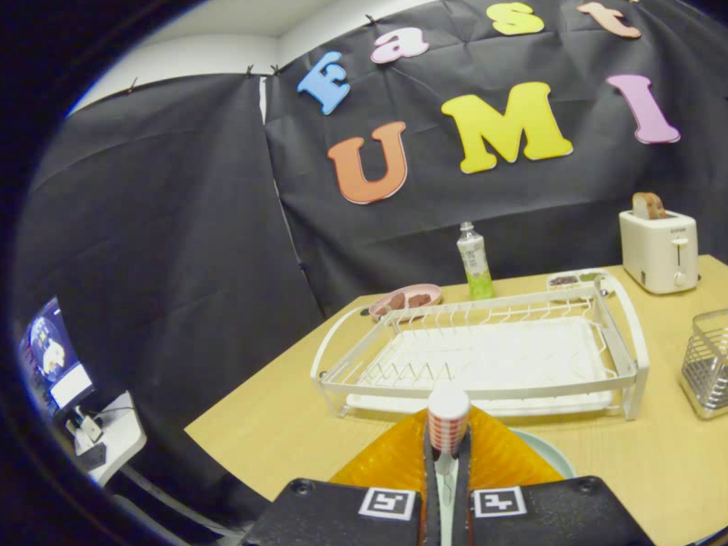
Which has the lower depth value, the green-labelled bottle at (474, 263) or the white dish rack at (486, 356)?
The white dish rack is the nearer one.
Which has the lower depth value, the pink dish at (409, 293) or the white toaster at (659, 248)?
The white toaster is the nearer one.
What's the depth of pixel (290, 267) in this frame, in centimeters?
About 124.1 centimeters.
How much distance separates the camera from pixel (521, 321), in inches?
It's roughly 19.1 inches from the lens.
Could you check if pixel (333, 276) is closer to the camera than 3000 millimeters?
Yep
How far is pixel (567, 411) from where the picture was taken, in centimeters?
Maybe 22.7 centimeters.
